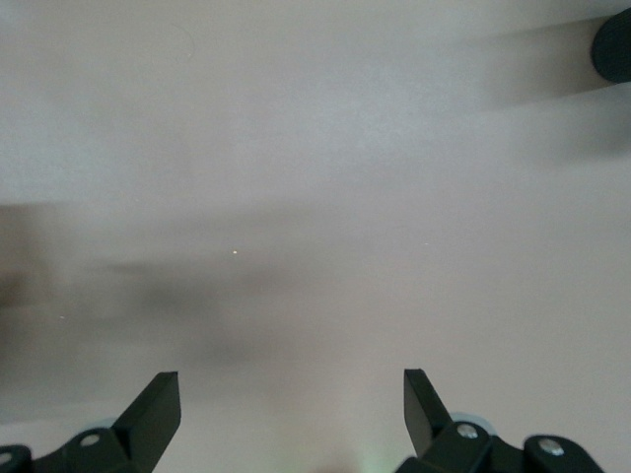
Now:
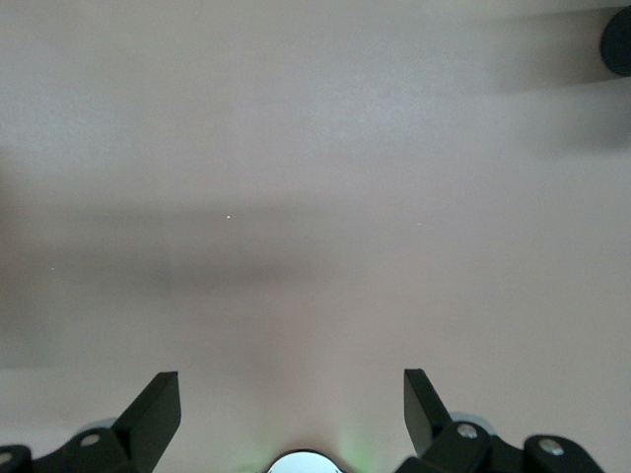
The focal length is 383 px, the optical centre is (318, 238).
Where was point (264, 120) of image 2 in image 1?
[264, 154]
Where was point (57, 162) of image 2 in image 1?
[61, 210]
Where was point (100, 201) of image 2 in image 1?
[105, 246]
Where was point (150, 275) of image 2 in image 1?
[160, 315]
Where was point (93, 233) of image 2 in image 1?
[100, 278]
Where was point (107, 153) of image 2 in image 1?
[110, 198]
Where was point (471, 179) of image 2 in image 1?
[475, 196]
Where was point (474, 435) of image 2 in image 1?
on the gripper
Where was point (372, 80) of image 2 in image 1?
[368, 106]
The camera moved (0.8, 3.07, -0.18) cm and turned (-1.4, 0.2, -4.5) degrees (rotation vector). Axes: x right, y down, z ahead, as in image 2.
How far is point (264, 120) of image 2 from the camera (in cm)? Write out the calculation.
Same point in image 1: (264, 154)
Lens distortion: small
Without the rotation = (264, 154) rotated by (1.4, -0.2, 4.5) degrees = (269, 140)
Parallax in y = 140 - 120 = 20 px
Pixels from centre = 140 - 238 = -98 px
Depth = (focal length * move down - pixels from centre * move ahead) / parallax = (383 * 3.07 - (-98) * (-0.18)) / 20 = (1175.81 - 17.64) / 20 = 1158.17 / 20 = 57.9 cm
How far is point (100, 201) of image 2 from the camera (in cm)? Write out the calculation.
Same point in image 1: (105, 246)
Lens distortion: small
Without the rotation = (105, 246) rotated by (1.4, -0.2, 4.5) degrees = (104, 220)
Parallax in y = 220 - 201 = 19 px
Pixels from centre = 220 - 238 = -18 px
Depth = (focal length * move down - pixels from centre * move ahead) / parallax = (383 * 3.07 - (-18) * (-0.18)) / 19 = (1175.81 - 3.24) / 19 = 1172.57 / 19 = 61.7 cm
